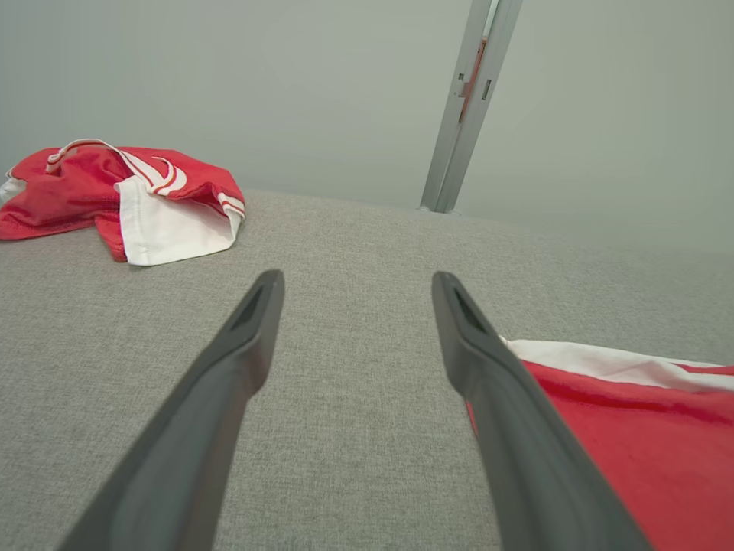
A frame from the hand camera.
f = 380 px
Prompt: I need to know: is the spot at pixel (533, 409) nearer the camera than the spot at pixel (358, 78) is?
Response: yep

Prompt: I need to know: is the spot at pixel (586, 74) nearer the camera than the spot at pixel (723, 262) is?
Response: nope

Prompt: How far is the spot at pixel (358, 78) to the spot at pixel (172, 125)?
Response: approx. 14.3 in

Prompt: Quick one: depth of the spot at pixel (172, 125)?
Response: approx. 26.7 in

